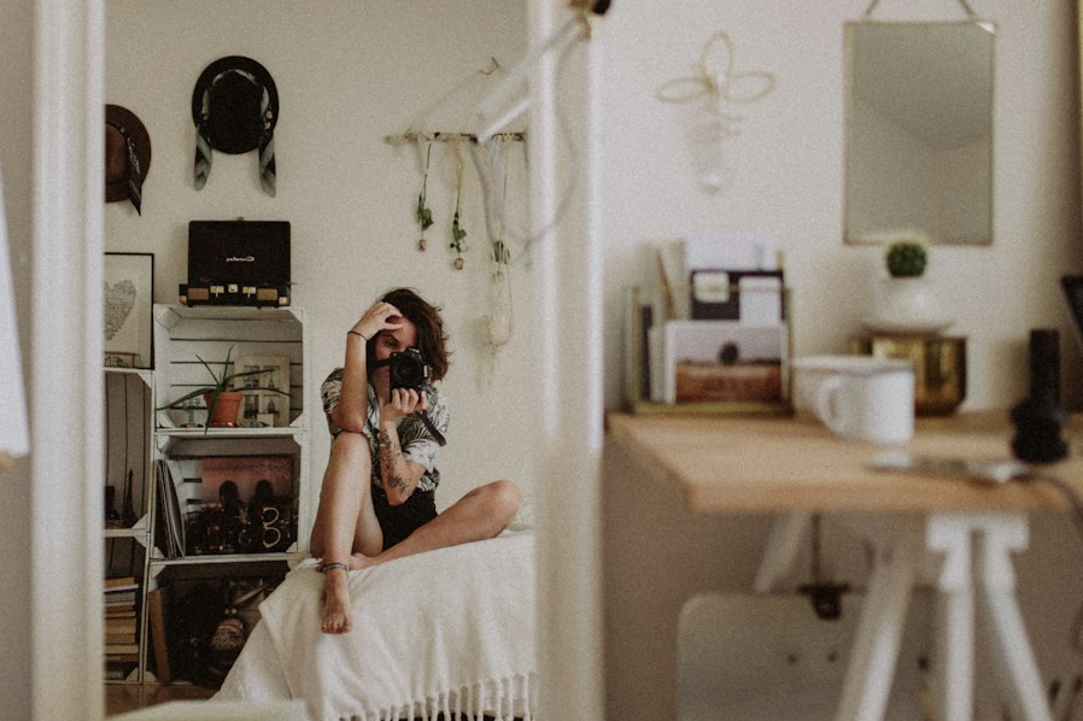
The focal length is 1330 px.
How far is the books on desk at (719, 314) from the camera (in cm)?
214.3
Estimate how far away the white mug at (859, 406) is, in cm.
172.0
